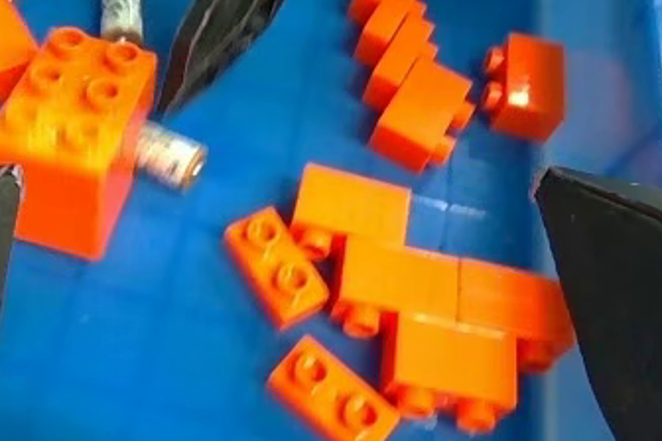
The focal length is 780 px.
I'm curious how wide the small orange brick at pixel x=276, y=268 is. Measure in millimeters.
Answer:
15 millimeters
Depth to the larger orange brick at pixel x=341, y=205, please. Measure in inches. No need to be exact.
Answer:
8 inches
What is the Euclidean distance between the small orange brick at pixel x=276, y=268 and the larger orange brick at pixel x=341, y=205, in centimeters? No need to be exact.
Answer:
2 centimeters
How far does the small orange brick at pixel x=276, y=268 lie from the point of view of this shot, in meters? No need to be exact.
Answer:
0.19 meters
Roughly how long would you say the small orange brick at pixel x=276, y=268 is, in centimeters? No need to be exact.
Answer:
3 centimeters
